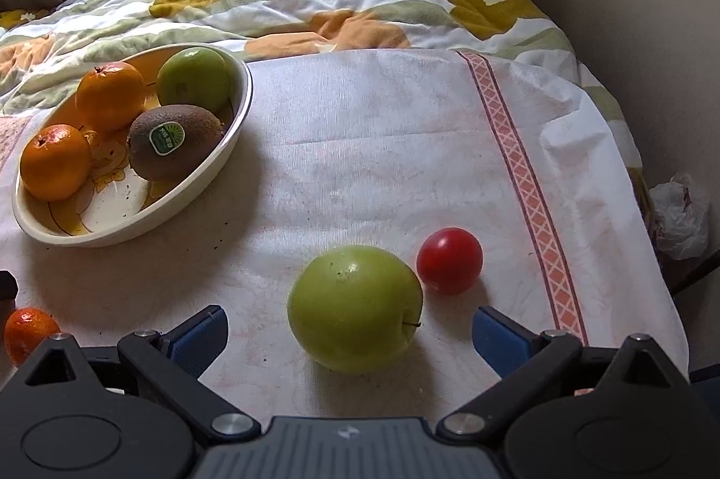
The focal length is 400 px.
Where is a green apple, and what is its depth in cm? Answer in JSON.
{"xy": [357, 302], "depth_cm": 14.3}
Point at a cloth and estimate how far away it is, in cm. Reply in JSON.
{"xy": [383, 148], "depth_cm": 25.0}
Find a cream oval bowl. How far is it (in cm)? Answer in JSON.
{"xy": [116, 207], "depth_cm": 23.0}
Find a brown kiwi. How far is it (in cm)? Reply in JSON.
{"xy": [169, 140], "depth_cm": 20.8}
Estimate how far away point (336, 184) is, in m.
0.236
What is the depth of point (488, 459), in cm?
4.7
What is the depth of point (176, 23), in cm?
74.2
